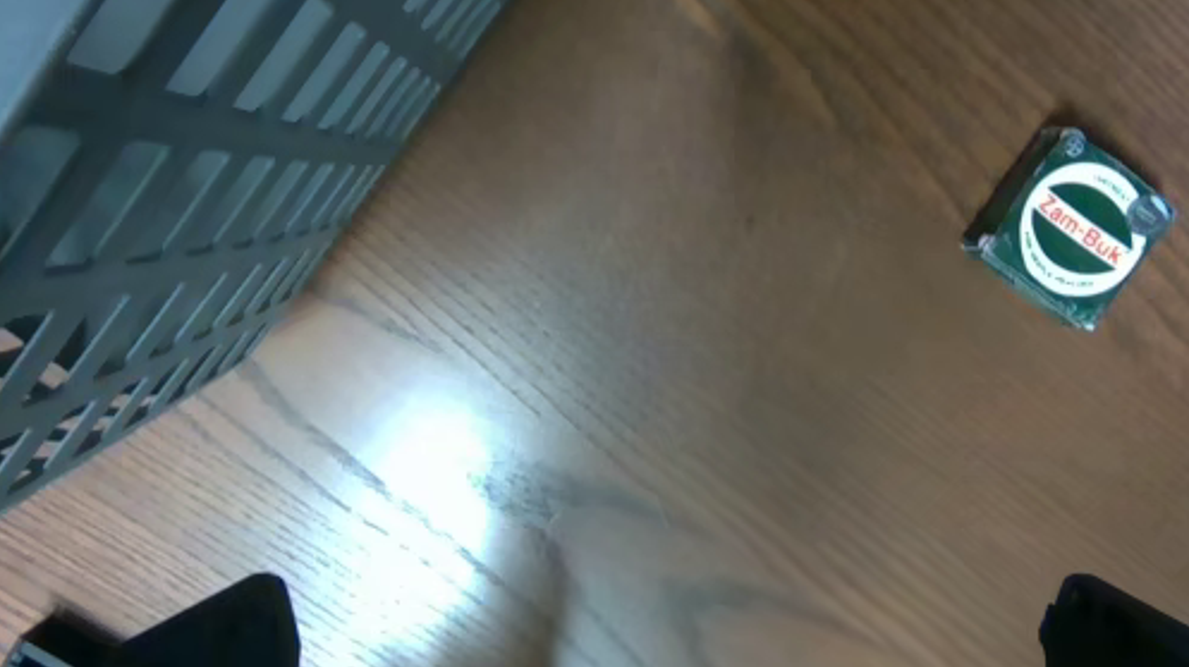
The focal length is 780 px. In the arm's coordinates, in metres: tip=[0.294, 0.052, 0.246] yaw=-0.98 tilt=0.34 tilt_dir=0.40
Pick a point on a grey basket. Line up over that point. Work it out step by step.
Grey basket: pixel (149, 135)
Spot straight below the gripper: (622, 352)
Error right in the picture ≈ -0.085 m
Error up in the picture ≈ 0.065 m
Picture right, in the arm's axes = (cos(yaw), sin(yaw)) = (cos(-0.98), sin(-0.98)) = (0.557, -0.830)
Picture up, in the arm's axes = (-sin(yaw), cos(yaw)) = (0.830, 0.557)
Move = error right * picture right + error up * picture up = -0.085 * (0.557, -0.830) + 0.065 * (0.830, 0.557) = (0.007, 0.107) m
New position = tip + move = (0.294, 0.052) + (0.007, 0.107) = (0.301, 0.159) m
Distance to move = sqrt(0.007^2 + 0.107^2) = 0.107 m
Lined up before moving (within 0.02 m)? 0.107 >= 0.02, so no
